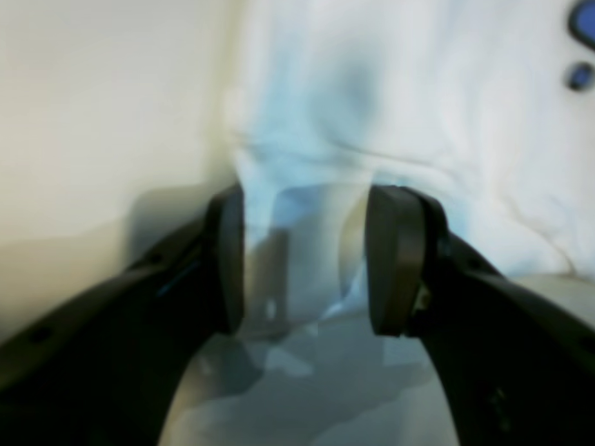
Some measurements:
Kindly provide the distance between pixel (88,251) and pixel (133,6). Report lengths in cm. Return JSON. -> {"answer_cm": 8}
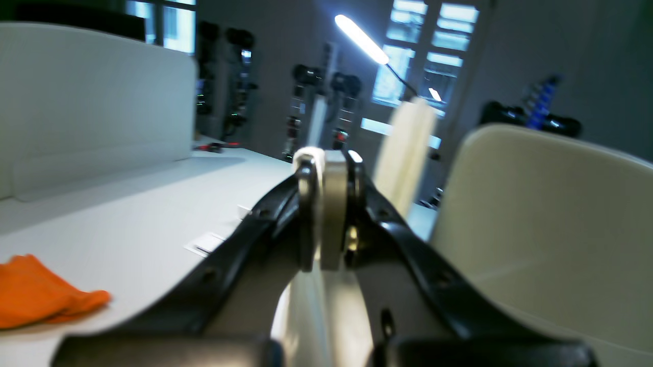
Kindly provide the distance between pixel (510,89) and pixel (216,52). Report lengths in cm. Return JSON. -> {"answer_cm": 209}
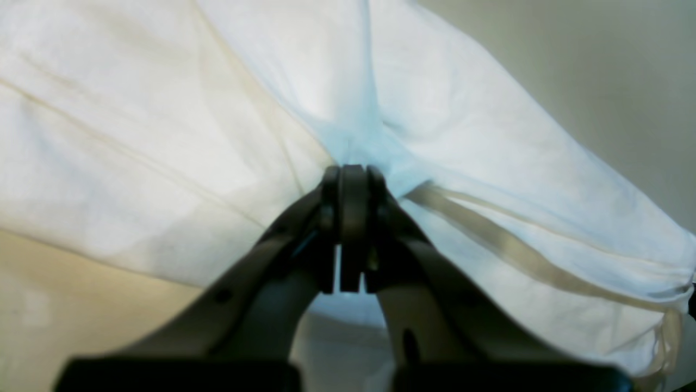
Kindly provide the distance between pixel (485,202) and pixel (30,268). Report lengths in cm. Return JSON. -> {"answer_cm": 24}
